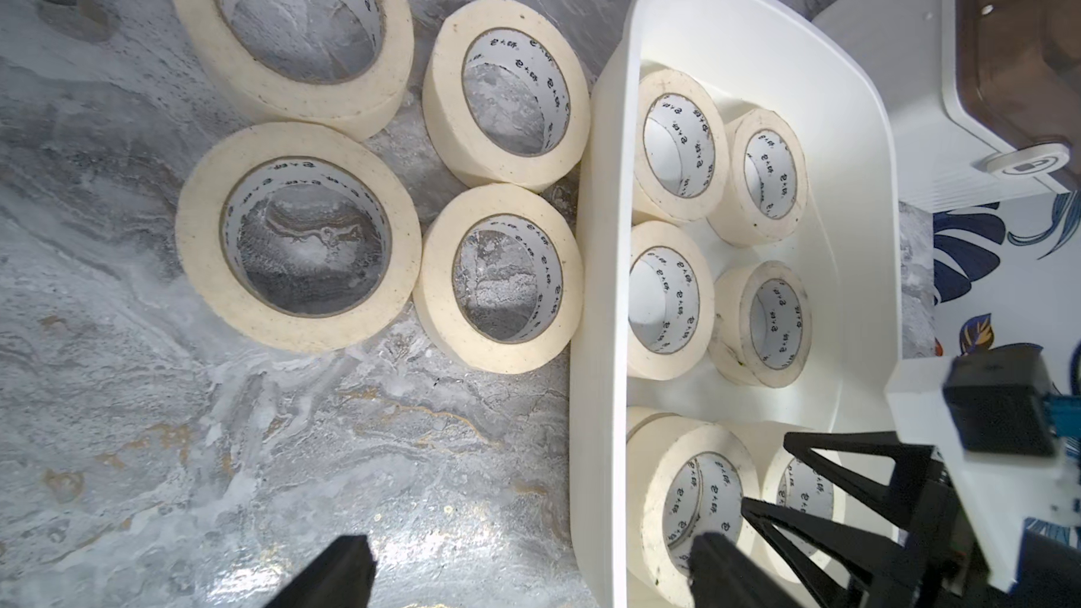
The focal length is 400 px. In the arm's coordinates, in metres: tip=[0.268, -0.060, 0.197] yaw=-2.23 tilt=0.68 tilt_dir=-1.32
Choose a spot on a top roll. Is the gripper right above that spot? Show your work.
Top roll: at (498, 33)
Going straight down, the gripper lands at: (405, 432)
Offset right in the image: about 0.051 m
Offset up in the image: about 0.244 m
Image right, in the arm's axes = (cos(yaw), sin(yaw)) = (cos(-2.23), sin(-2.23)) = (-0.612, -0.790)
Image up, in the arm's axes = (-sin(yaw), cos(yaw)) = (0.790, -0.612)
Move = offset right * image right + offset up * image up = 0.051 * (-0.612, -0.790) + 0.244 * (0.790, -0.612) = (0.162, -0.190) m
Target = tip + move = (0.268, -0.060) + (0.162, -0.190) = (0.430, -0.250) m
Length of the move = sqrt(0.162^2 + (-0.190)^2) = 0.250 m
Lined up (within 0.02 m)? 0.250 >= 0.02, so no
